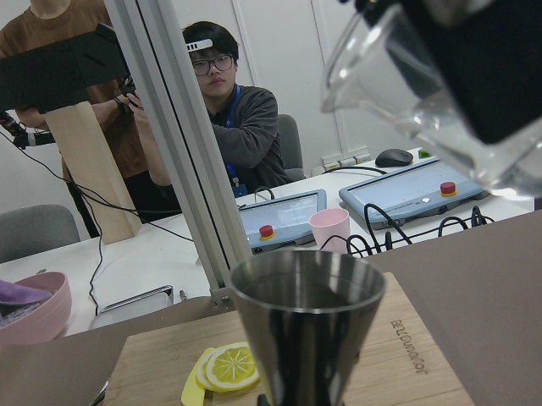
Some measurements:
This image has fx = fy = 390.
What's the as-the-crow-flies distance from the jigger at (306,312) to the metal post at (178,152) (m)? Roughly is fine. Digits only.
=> 0.38
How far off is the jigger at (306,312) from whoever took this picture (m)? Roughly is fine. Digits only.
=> 0.09
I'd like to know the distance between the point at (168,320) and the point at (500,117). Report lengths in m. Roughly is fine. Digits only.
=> 0.49
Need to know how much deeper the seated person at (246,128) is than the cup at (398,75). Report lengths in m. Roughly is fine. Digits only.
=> 1.07
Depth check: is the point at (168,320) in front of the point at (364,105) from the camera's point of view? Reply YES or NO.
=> NO
